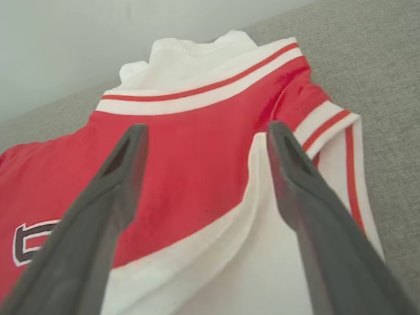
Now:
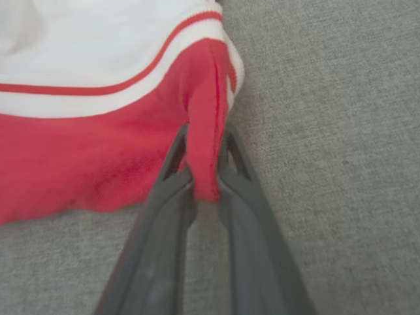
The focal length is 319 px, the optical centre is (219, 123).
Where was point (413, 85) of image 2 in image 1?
out of view
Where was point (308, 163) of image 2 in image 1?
moved
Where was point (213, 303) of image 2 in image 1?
out of view
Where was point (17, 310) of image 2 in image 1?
out of view
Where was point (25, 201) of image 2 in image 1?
out of view
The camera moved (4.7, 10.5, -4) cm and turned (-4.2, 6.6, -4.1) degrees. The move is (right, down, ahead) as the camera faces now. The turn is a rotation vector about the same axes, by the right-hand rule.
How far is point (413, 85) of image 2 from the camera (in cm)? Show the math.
Match in image 1: out of view, so can't triangulate
Estimated depth: about 11.9 cm
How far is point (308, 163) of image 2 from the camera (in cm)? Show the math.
Match in image 1: it moved, so can't triangulate
Estimated depth: about 11.2 cm
